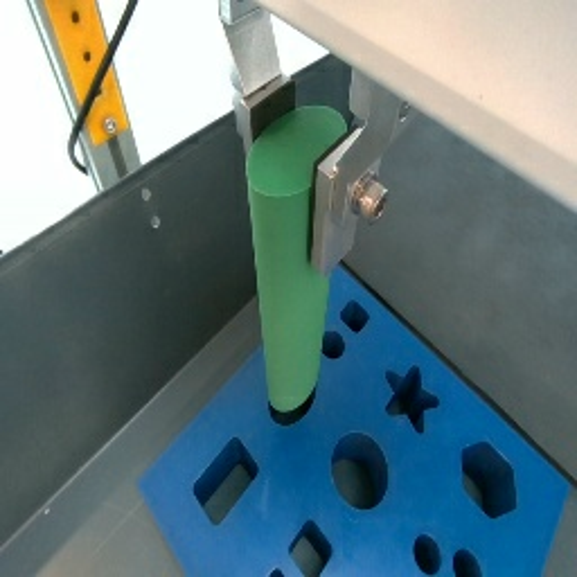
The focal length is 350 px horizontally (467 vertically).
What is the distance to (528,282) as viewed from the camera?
1.060 feet

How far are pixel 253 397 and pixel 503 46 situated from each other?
253 mm

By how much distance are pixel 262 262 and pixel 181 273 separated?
0.193m

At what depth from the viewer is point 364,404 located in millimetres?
286

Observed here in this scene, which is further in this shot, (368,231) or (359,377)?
(368,231)

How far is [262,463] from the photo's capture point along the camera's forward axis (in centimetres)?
26.1

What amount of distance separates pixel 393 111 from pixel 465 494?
9.50 inches

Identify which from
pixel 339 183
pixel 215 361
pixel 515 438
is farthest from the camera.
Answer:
pixel 215 361

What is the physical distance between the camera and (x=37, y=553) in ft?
0.887

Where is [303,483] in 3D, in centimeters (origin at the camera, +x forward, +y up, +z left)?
(25.6, -10.7, -1.5)

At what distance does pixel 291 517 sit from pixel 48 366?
7.70 inches

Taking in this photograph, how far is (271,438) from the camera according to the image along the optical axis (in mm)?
270

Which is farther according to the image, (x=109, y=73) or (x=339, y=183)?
(x=109, y=73)

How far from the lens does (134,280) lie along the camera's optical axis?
0.288m

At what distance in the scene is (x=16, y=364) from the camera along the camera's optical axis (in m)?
0.241

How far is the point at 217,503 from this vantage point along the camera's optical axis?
11.40 inches

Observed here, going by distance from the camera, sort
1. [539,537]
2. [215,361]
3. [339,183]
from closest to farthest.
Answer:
1. [339,183]
2. [539,537]
3. [215,361]

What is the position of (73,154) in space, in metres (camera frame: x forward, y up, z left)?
(0.298, 0.086, 0.179)

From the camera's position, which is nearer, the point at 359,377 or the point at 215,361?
the point at 359,377

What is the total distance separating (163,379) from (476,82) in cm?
32.4

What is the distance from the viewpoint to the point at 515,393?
0.328m

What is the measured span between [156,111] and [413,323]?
1.106ft

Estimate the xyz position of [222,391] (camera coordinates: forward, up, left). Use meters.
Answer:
(0.287, -0.063, 0.049)
